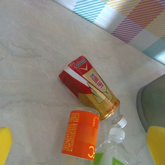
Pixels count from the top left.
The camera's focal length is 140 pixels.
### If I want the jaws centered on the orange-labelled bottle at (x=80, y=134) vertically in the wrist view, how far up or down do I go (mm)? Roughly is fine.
105mm down

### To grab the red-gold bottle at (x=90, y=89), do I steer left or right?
Right

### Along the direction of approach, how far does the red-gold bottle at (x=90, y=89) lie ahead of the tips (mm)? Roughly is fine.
About 173mm

